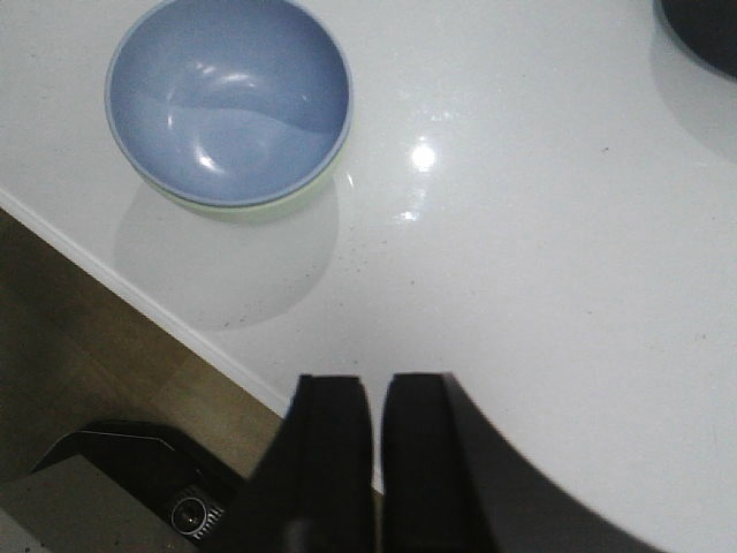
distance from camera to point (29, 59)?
Estimated at 41 centimetres.

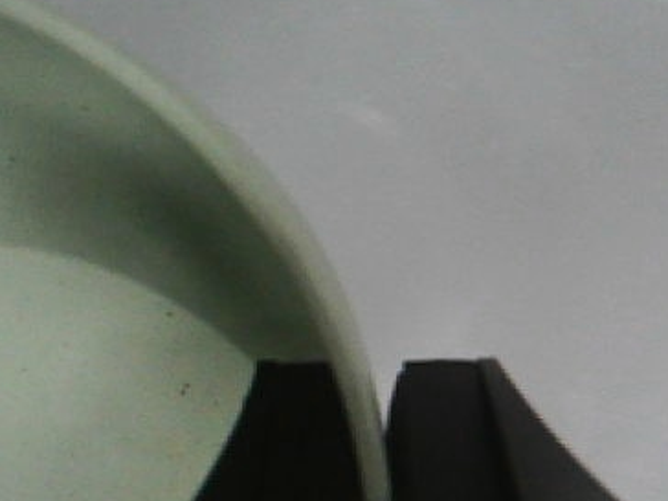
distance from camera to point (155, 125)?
Estimated at 14 centimetres.

